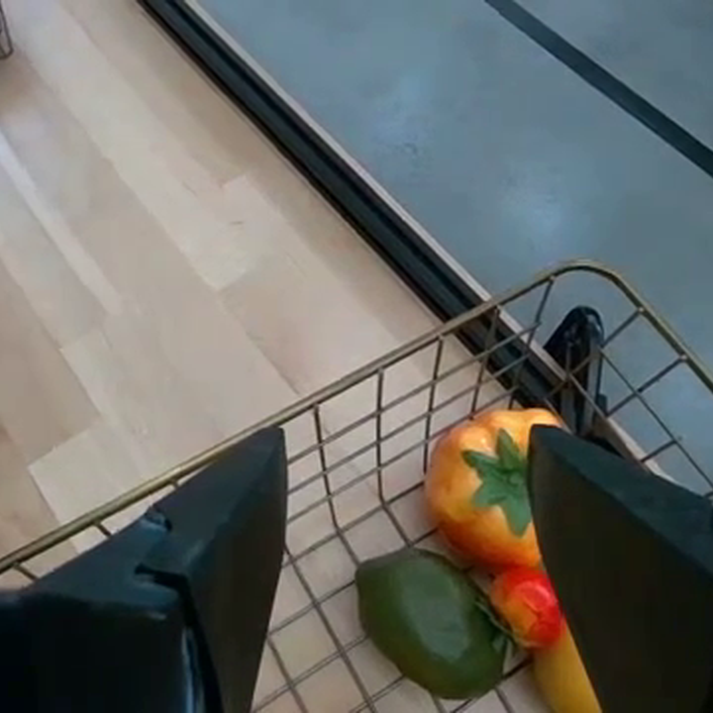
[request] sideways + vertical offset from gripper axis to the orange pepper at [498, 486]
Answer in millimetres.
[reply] Move 59mm right and 103mm down.
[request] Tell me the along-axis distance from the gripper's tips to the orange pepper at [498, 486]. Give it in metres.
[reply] I'd say 0.161m.
